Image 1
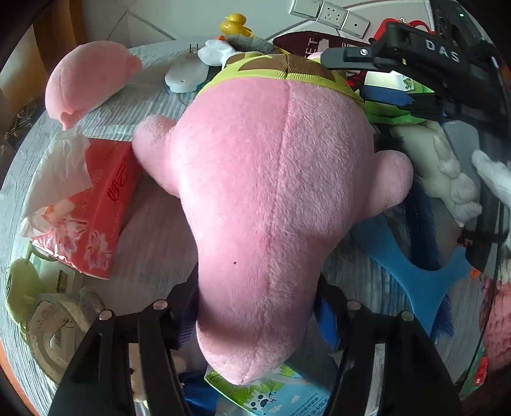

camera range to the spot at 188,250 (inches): 6.2
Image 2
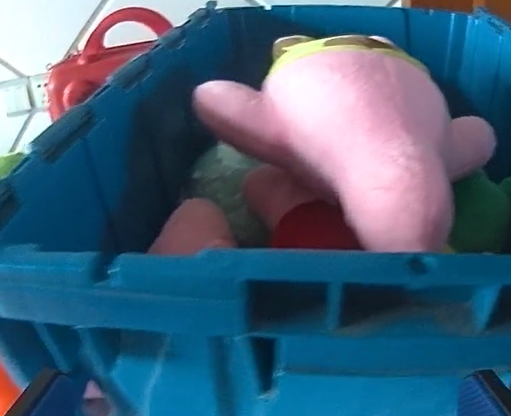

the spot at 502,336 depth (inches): 6.3
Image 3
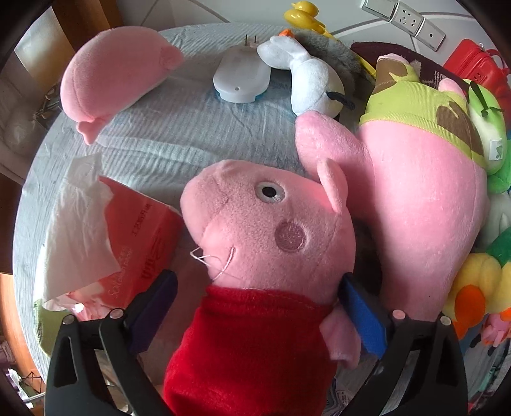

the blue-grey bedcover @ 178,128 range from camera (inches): 7.3
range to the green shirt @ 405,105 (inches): 3.6
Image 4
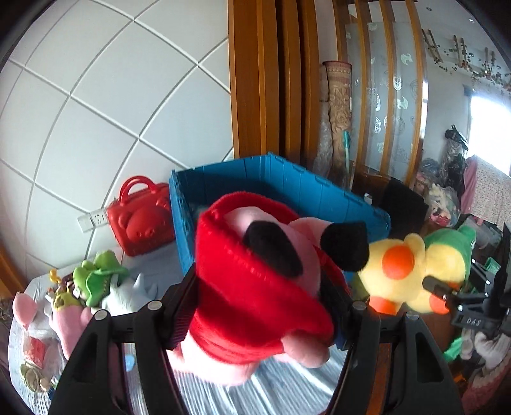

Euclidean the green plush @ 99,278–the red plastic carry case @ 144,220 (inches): 10.9
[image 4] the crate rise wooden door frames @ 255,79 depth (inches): 28.8
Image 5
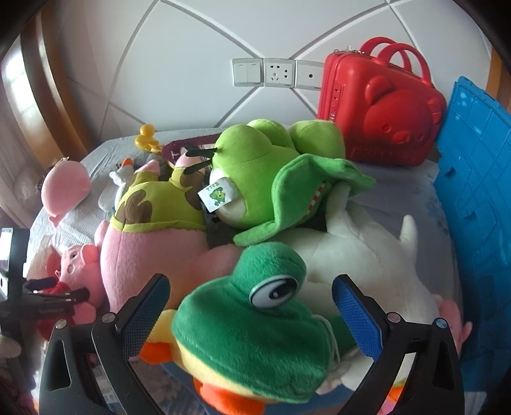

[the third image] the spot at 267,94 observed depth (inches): 7.7
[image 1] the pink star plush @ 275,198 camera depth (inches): 3.4
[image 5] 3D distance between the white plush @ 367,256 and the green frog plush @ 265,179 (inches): 4.9
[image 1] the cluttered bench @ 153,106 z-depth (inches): 8.5
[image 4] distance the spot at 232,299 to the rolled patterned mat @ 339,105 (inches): 50.5
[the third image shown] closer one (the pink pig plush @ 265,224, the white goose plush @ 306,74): pink pig plush
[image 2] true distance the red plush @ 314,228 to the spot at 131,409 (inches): 6.8
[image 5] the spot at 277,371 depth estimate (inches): 3.0
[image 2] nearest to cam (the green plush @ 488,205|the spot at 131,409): spot at 131,409
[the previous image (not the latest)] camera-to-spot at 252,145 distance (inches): 35.0
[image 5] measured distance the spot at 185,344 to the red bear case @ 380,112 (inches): 16.1
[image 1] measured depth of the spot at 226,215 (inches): 3.5
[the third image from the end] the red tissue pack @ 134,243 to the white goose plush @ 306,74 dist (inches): 7.8
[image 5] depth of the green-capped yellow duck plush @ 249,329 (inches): 3.4
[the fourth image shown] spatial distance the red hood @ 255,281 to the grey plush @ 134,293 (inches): 21.2
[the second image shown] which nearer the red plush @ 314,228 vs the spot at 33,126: red plush @ 314,228
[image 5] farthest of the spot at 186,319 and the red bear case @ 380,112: red bear case @ 380,112
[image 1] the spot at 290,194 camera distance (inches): 3.4
